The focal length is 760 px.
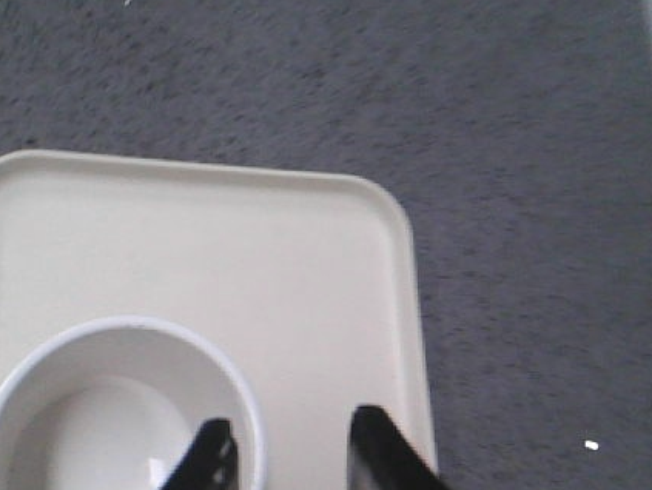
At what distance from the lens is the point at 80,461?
0.319 meters

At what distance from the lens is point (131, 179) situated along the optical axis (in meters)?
0.370

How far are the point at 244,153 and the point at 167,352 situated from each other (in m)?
0.131

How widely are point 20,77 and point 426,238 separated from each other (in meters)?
0.227

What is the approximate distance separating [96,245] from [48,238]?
22mm

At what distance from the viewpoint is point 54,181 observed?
1.170 feet

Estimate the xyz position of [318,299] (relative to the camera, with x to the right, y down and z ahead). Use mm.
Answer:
(-4, 28, 386)

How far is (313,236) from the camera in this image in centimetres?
39.8

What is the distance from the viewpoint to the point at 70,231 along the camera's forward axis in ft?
1.156

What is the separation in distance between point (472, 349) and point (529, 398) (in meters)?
0.041

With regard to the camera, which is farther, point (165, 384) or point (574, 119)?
point (574, 119)

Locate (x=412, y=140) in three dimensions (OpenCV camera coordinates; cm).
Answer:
(5.0, -6.0, 44.6)

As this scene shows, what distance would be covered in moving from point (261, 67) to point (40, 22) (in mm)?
117

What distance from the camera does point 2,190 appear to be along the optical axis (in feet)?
1.133

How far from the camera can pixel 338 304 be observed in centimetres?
39.0

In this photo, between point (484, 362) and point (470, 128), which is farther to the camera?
point (470, 128)

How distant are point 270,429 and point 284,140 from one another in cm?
15.5

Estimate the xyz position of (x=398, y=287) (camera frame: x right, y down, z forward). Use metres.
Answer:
(0.038, 0.022, 0.402)

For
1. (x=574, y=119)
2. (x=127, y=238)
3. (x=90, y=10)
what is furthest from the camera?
(x=574, y=119)

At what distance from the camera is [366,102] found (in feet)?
1.453

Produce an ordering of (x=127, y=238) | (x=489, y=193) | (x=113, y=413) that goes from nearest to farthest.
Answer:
(x=113, y=413)
(x=127, y=238)
(x=489, y=193)

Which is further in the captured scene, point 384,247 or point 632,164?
point 632,164

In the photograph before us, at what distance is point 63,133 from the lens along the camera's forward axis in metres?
0.369
